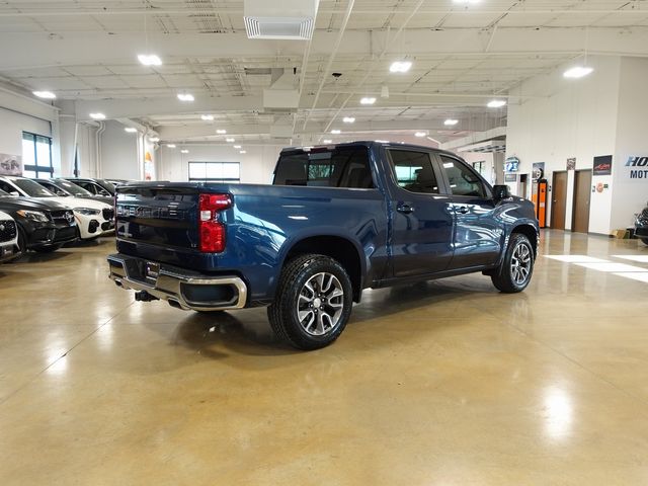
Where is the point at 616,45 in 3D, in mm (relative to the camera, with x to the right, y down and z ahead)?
(7091, -4805, 11172)

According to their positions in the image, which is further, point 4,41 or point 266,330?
point 4,41

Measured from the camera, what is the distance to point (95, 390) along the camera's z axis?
9.63 feet

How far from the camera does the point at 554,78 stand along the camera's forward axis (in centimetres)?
1542

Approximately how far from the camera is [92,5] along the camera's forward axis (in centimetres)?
920

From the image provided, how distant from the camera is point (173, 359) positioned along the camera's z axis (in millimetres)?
3453

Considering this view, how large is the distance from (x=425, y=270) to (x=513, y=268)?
1.75m

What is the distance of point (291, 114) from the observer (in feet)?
70.7

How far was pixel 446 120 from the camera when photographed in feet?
81.0

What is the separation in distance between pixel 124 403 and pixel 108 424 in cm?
25

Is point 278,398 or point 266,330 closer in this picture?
point 278,398

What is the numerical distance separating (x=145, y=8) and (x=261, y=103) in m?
8.70

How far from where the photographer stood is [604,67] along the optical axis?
44.0ft

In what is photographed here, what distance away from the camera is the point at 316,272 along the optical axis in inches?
137

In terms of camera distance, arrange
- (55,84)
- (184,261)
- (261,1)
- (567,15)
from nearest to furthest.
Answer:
(184,261), (261,1), (567,15), (55,84)

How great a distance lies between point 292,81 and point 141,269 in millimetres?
12507

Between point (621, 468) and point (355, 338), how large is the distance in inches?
84.1

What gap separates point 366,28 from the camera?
11.1 meters

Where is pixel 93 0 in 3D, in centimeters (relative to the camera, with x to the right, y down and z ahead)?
(-448, -472, 895)

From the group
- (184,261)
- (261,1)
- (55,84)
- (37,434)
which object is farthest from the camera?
(55,84)

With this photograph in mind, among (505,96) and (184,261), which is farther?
(505,96)

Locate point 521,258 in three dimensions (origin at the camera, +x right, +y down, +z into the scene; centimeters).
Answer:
(242, 19, 564)

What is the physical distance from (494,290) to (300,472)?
4475 mm
